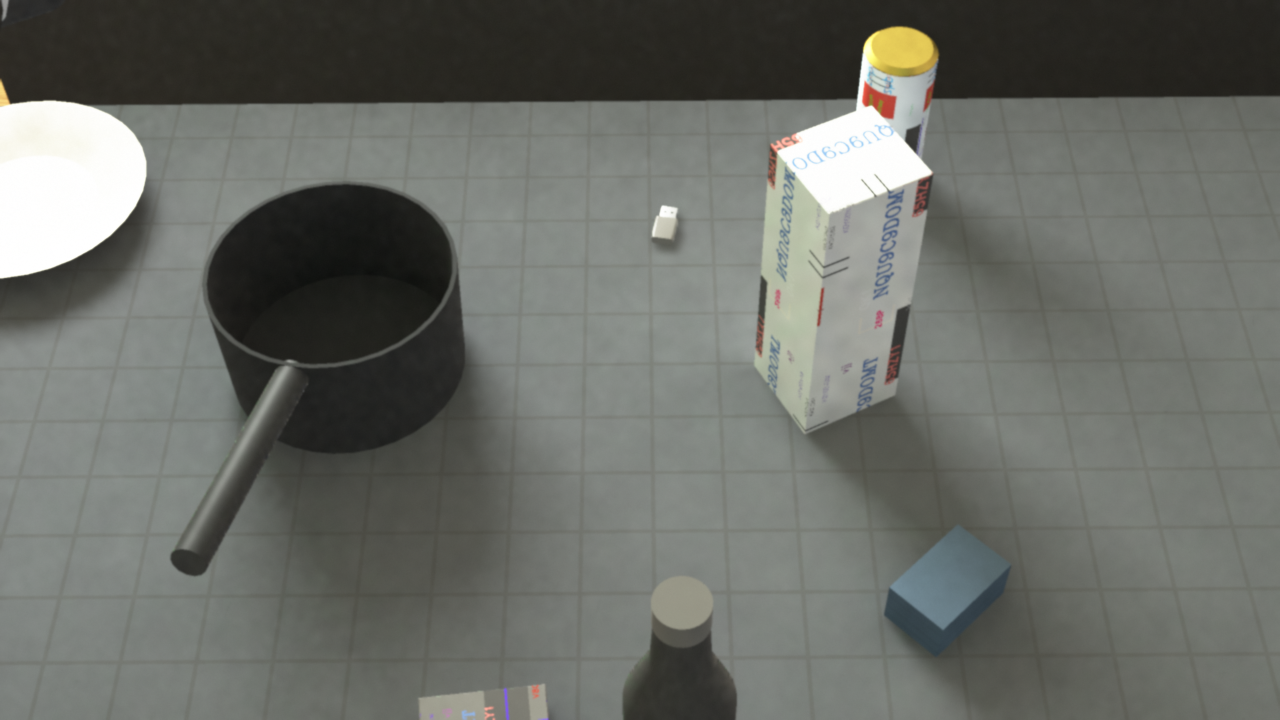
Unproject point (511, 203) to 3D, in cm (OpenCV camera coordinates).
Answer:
(-9.9, -12.1, 132.7)

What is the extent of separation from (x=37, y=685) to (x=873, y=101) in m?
0.693

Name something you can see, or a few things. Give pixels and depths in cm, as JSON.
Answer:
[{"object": "plug", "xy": [665, 226], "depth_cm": 130.0}, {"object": "pot", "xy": [327, 308], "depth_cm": 125.4}]

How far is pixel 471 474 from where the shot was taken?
1.163 m

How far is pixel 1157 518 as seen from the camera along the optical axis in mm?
1137

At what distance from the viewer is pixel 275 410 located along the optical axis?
42.17 inches

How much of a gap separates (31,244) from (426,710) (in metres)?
0.523

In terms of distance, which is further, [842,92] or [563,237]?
[842,92]

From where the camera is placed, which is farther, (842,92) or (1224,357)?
(842,92)

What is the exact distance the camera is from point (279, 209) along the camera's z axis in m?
1.206

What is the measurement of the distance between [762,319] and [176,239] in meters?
0.458

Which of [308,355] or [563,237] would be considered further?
[563,237]

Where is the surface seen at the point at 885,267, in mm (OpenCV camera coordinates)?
(155, -58, 1086)

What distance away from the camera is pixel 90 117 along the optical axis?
1.360m

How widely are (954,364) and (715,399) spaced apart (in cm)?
17.3

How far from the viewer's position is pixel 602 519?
3.737 ft

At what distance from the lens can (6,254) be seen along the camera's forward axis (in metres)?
1.290

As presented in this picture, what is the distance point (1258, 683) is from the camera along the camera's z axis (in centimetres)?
105.9
